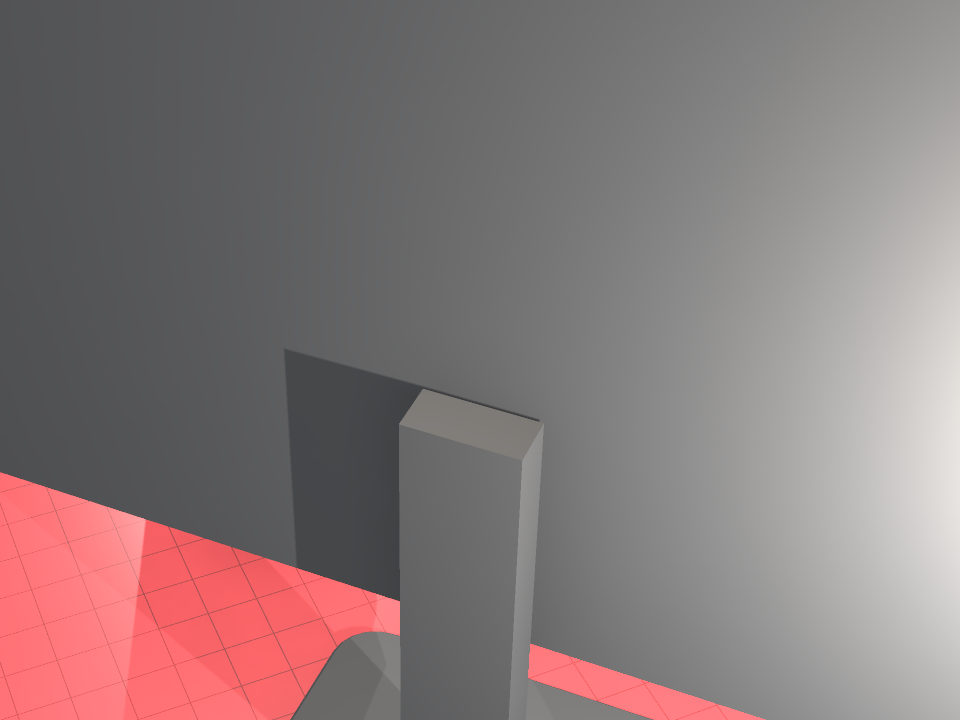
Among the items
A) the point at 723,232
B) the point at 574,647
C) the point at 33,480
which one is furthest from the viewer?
the point at 33,480

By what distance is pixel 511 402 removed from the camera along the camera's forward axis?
29.50 inches

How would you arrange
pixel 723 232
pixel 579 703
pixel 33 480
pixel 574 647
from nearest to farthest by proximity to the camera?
pixel 723 232, pixel 574 647, pixel 33 480, pixel 579 703

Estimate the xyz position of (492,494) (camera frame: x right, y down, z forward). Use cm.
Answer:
(0.5, 5.6, 74.7)

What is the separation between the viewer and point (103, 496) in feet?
2.938

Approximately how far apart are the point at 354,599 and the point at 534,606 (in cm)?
24.9

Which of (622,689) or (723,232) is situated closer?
(723,232)

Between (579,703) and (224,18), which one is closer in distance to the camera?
(224,18)

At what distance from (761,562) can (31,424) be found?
0.368 m

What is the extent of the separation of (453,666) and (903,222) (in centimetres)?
31.8

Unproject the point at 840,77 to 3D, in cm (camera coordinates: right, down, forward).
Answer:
(12.1, -9.5, 60.2)

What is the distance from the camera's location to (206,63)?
0.705 m

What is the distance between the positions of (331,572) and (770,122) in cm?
34.8

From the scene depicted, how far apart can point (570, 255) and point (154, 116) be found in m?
0.182

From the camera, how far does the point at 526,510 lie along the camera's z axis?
2.487ft

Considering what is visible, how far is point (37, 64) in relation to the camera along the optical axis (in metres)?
0.740

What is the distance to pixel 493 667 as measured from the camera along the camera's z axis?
2.671 feet

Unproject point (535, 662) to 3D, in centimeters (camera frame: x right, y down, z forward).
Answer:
(3.1, 17.1, 101.3)

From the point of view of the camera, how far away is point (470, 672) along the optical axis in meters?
0.823

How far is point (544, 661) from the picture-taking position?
1.013m

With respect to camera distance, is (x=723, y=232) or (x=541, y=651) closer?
(x=723, y=232)

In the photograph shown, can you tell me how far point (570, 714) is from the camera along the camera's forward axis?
972 mm

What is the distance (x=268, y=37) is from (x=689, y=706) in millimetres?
481
